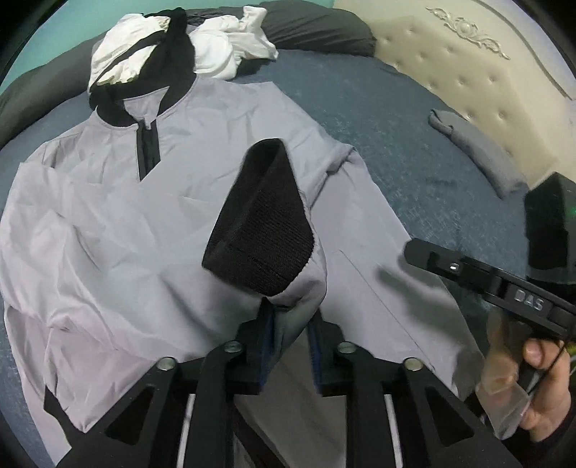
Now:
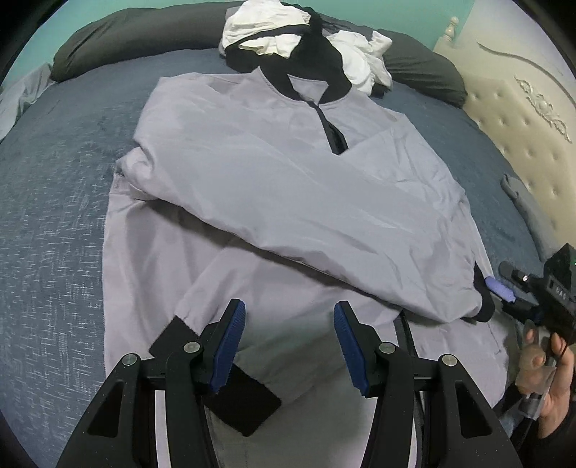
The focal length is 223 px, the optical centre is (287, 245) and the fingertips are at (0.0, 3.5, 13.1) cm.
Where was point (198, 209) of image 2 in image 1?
[18, 306]
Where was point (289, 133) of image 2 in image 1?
[101, 180]
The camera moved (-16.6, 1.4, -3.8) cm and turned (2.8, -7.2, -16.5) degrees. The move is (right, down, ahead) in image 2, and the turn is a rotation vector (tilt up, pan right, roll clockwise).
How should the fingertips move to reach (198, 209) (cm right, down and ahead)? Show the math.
Match in image 1: (18, 306)
Lens distortion: too large to triangulate
Depth by eye: about 14.4 cm
Right of the camera: about -6.1 cm
Down from the camera: about -2.5 cm
Offset = (right, down, depth) - fingertips = (-6.1, -2.5, 14.4) - (0.0, 3.5, 13.1) = (-6.1, -6.0, 1.3) cm
Is that point where the fingertips would close? no
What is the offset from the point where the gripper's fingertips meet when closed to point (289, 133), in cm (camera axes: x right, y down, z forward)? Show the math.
Match in image 1: (101, 180)
Lens distortion: too large to triangulate
Depth by eye: about 24.9 cm
Right of the camera: about 0.2 cm
Down from the camera: about -13.8 cm
Offset = (right, down, depth) - fingertips = (0.2, -13.8, 24.9) - (0.0, 3.5, 13.1) = (0.2, -17.3, 11.8) cm
Is that point where the fingertips would close? no
